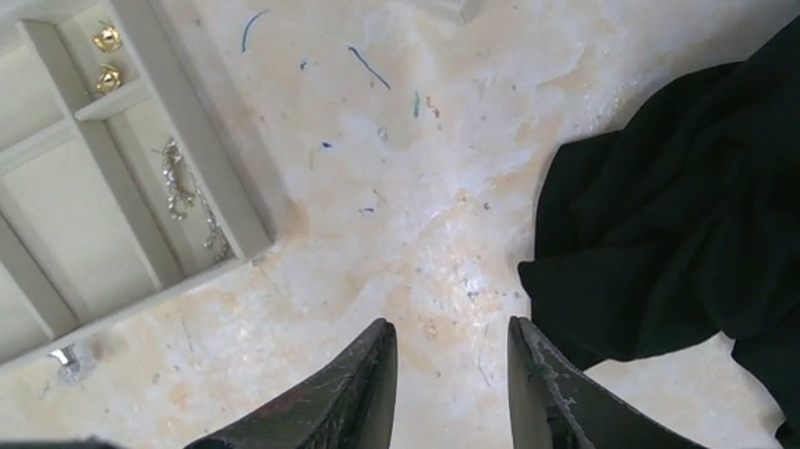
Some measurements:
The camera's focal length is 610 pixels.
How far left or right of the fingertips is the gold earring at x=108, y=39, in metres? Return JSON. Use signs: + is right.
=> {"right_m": -0.153}
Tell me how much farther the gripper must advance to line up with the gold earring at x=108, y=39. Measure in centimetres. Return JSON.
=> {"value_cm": 15.8}
